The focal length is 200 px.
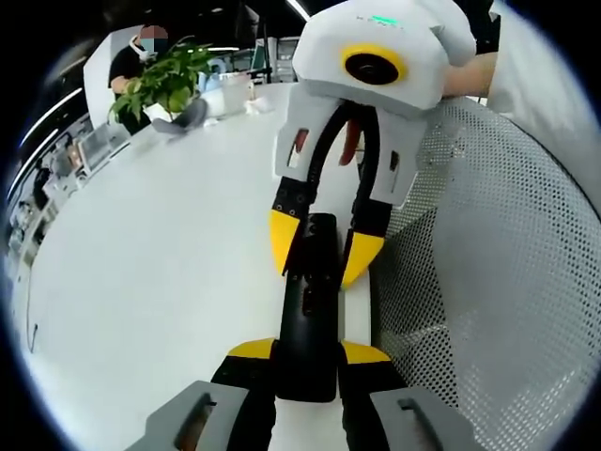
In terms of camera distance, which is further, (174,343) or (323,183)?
(323,183)

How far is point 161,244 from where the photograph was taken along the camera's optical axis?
0.589 feet

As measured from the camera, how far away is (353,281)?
158 mm

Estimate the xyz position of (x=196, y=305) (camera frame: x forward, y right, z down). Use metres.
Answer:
(0.141, -0.096, 0.052)

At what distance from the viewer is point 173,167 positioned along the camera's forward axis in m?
0.29

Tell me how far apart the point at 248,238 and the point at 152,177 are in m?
0.29

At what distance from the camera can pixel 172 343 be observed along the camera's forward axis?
0.12 m

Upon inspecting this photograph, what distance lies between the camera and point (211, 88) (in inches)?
15.34

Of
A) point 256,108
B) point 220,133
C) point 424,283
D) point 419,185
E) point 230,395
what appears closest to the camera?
point 230,395

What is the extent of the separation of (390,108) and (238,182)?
0.21m

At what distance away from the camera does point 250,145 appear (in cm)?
32.2

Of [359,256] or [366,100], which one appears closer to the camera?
[366,100]

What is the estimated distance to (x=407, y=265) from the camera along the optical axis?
0.17m

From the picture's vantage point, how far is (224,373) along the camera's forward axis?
6.5 cm

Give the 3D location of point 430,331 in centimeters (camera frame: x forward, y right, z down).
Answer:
(12.9, 9.7, 7.2)

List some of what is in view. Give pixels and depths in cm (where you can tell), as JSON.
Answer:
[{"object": "white table", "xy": [150, 263], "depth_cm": 16.4}, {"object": "white perforated mesh wall", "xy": [488, 272]}, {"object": "potted plant", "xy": [160, 80]}, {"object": "slim black remote control", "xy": [310, 310], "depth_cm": 13.3}]

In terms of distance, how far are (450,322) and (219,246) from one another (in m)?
0.22

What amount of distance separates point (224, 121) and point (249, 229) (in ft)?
1.50
